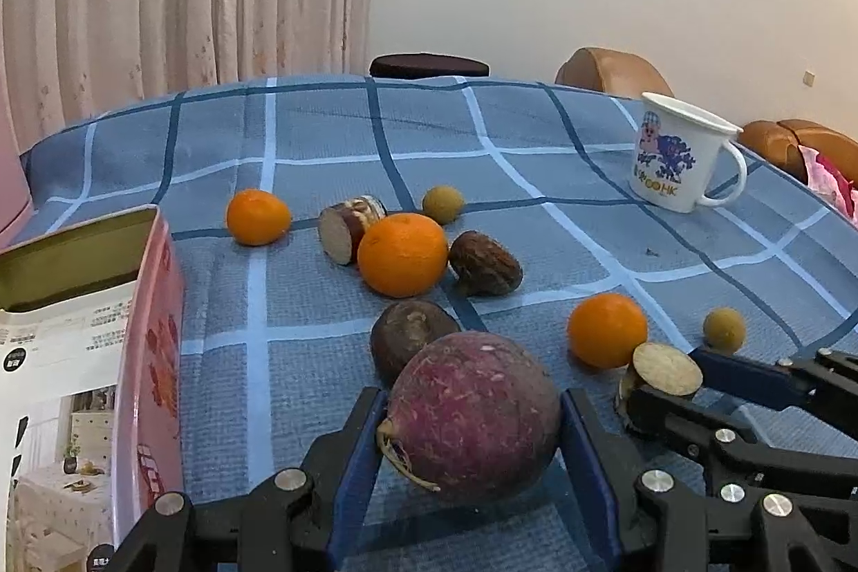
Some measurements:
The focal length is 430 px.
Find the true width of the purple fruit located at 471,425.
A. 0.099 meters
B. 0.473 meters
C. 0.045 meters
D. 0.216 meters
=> C
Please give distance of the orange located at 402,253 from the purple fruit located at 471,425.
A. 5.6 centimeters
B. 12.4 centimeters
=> B
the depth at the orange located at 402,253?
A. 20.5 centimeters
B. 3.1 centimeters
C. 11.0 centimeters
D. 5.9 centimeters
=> A
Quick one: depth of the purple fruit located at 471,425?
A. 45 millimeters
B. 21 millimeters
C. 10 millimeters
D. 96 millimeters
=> D
